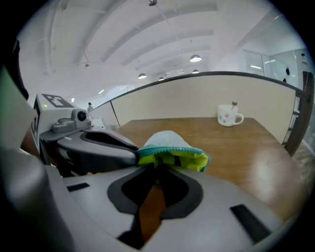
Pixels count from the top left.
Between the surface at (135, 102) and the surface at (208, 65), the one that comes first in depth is the surface at (135, 102).
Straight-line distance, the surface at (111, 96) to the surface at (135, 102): 4.8 meters.
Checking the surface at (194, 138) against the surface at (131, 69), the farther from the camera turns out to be the surface at (131, 69).
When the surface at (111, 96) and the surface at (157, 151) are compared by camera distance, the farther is the surface at (111, 96).
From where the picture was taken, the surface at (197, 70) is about 3.7 meters away.
